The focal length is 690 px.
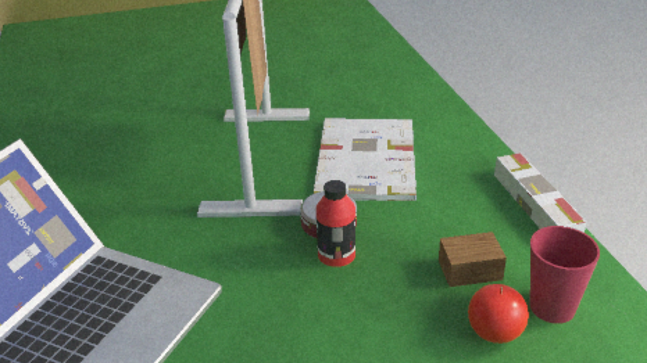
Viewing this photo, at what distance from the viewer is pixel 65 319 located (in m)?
0.899

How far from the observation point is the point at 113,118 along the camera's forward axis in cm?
134.6

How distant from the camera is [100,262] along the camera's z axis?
98.4 centimetres

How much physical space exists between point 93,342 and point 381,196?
47.2 centimetres

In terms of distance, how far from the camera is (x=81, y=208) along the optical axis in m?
1.112

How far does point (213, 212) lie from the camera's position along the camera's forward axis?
42.27 inches

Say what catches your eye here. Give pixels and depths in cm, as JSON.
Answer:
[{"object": "block", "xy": [471, 259], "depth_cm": 91.8}, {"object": "laptop", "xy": [6, 313], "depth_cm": 89.1}, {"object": "bottle", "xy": [335, 225], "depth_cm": 93.4}, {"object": "book", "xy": [368, 158], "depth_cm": 118.0}]

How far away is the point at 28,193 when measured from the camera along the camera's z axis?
95.3 cm

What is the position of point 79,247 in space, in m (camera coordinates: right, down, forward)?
(-0.339, 0.091, 0.988)

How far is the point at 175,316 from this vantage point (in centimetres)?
89.5

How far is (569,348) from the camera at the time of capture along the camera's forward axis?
33.09 inches

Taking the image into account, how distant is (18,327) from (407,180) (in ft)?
1.955

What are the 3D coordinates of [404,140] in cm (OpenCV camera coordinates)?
(14.5, -7.3, 122.4)
